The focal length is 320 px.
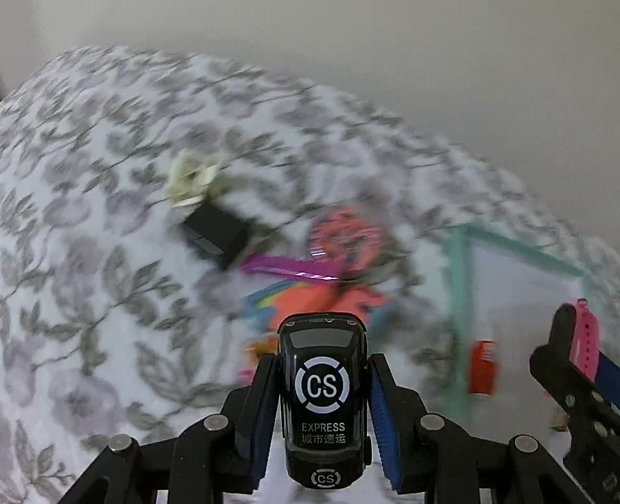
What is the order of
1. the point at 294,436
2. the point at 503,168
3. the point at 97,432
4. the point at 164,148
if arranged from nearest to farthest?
the point at 294,436 < the point at 97,432 < the point at 164,148 < the point at 503,168

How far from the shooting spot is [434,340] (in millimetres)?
270

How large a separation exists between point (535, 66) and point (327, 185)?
0.340 m

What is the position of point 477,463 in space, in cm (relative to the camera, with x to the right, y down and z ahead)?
(4.1, 5.0, 5.7)

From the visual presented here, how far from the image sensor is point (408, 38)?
349mm

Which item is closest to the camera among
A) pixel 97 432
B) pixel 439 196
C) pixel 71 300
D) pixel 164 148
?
pixel 97 432

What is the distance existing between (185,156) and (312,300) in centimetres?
18.8

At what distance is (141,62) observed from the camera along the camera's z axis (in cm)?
41.5

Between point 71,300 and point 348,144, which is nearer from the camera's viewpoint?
point 71,300

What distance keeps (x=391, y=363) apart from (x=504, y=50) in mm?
414

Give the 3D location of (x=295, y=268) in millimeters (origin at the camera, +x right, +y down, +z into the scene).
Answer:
(-11, 13, 254)

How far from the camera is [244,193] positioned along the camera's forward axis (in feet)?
1.024

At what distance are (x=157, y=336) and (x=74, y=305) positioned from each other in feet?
0.294

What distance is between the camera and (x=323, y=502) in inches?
7.43

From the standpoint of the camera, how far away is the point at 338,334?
0.102 metres

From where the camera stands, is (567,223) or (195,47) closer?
(567,223)

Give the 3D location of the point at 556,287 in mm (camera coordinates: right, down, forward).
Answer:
(322, 39, 328)

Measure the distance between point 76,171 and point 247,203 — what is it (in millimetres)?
218

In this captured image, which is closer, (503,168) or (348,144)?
(348,144)

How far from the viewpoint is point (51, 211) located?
0.265 m

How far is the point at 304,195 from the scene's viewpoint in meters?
0.322

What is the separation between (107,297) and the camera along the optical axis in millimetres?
237

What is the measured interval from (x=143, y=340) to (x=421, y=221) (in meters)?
0.295
